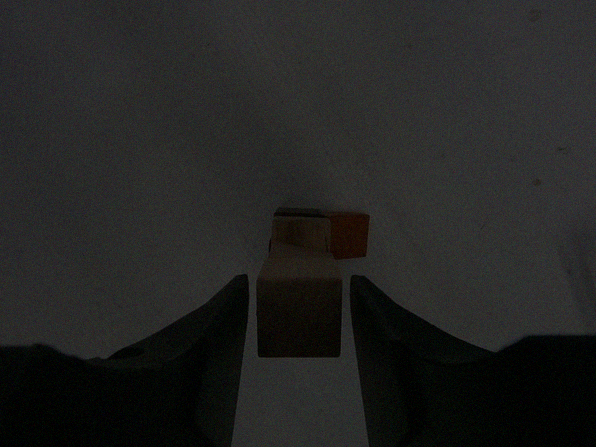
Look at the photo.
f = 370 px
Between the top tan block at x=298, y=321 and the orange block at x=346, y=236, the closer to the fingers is the top tan block.
